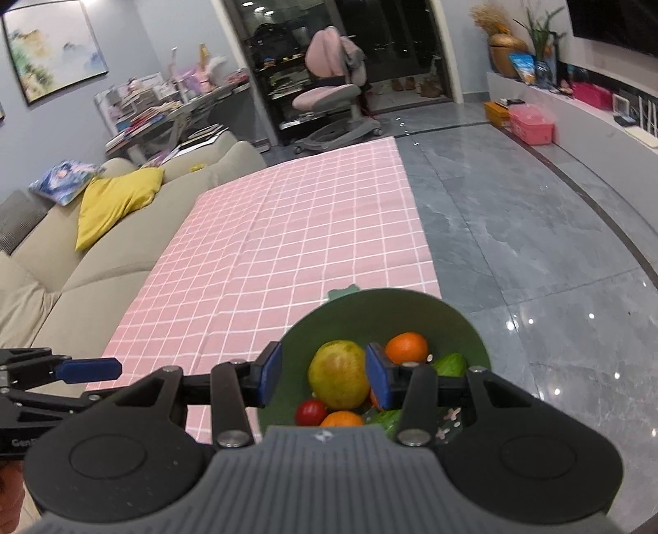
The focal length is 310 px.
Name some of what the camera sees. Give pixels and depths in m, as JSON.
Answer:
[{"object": "pear", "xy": [337, 374], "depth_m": 0.269}, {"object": "pink office chair", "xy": [329, 92], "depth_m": 1.767}, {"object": "bowl", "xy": [411, 308], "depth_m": 0.289}, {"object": "beige sofa", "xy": [103, 255], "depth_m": 0.914}, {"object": "yellow cushion", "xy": [115, 201], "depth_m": 1.114}]

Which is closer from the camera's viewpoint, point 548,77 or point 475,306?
point 475,306

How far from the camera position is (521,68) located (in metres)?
1.392

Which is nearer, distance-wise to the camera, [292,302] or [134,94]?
[292,302]

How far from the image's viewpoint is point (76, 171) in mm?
1113

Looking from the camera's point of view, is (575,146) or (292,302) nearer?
(292,302)

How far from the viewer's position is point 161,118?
1389mm

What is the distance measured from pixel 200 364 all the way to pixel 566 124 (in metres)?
1.948

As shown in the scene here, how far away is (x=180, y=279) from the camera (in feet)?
1.989

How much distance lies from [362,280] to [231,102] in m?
2.630

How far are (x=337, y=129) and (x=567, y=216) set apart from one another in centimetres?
176.8

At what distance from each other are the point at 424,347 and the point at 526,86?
2.120 m

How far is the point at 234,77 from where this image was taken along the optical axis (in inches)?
84.93

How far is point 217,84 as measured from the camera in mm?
2228

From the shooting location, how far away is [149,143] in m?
1.683

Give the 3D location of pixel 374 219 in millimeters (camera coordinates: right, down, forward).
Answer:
(87, -103, 540)

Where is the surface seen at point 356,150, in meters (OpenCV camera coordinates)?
(0.089, -0.359, 0.820)

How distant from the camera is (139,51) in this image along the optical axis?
176.5 cm
